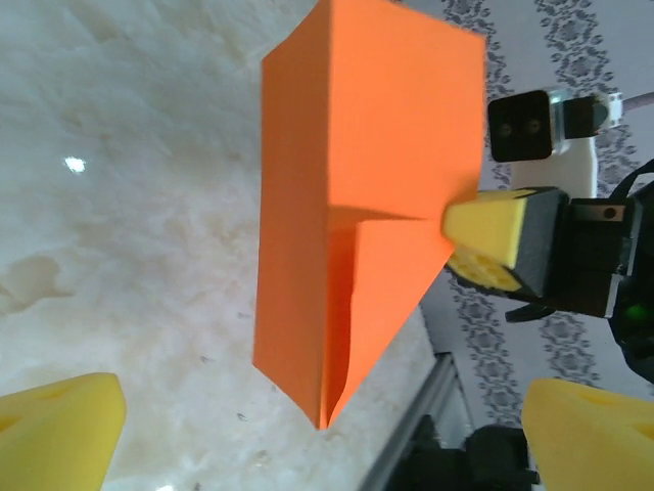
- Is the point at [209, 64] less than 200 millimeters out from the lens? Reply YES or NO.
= NO
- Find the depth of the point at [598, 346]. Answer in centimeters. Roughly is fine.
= 68
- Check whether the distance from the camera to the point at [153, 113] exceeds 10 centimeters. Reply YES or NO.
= YES
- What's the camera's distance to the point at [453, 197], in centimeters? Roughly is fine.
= 19
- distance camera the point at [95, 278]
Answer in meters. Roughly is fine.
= 0.24
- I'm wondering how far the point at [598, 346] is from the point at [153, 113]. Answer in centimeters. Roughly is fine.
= 76
